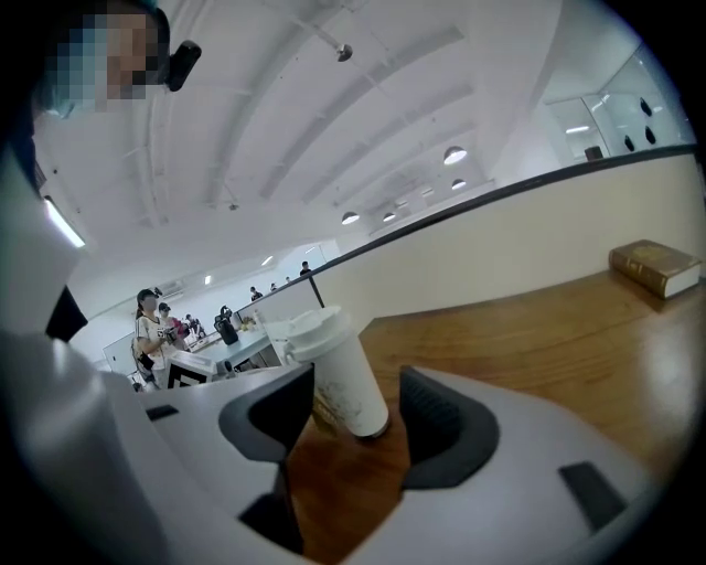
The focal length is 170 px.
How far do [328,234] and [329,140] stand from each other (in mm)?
2998

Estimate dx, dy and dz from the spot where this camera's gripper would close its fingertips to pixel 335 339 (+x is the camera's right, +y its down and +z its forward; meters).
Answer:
(-0.012, 0.002, 0.052)

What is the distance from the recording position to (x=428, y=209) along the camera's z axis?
5.451 m

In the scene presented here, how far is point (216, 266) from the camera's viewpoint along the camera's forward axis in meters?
3.014

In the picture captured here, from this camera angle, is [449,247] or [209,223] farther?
[209,223]

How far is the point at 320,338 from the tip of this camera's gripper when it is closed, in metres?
0.057

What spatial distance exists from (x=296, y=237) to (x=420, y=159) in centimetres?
450.6

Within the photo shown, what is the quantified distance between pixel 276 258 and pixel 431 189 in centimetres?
582.5

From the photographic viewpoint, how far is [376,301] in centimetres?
63.1

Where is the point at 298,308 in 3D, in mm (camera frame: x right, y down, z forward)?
(-341, 148, 955)

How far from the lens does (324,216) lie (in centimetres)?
545.2

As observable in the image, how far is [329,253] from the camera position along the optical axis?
6.172m

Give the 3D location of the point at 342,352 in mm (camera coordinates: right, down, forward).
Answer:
(-13, 70, 161)

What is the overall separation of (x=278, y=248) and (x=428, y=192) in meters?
5.303

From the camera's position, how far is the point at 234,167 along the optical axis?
2359mm

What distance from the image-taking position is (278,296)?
3.457ft

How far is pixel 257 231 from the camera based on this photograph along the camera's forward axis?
12.329 feet

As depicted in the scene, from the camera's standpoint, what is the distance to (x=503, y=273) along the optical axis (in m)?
0.368

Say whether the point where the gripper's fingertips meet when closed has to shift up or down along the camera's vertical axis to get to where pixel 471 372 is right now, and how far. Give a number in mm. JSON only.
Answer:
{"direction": "down", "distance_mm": 98}

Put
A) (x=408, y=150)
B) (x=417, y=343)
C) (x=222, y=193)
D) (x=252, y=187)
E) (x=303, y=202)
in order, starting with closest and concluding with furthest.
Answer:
(x=417, y=343) → (x=222, y=193) → (x=252, y=187) → (x=408, y=150) → (x=303, y=202)

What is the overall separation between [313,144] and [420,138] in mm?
2687

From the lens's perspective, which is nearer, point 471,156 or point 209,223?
point 209,223

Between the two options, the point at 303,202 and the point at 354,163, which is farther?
the point at 303,202

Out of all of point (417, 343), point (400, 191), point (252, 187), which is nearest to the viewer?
point (417, 343)

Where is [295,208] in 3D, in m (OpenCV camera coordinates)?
(-1.829, -2.287, 4.612)

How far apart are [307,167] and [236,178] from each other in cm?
162.7

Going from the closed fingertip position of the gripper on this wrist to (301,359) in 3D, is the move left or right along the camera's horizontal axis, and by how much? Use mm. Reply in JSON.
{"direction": "left", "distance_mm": 47}
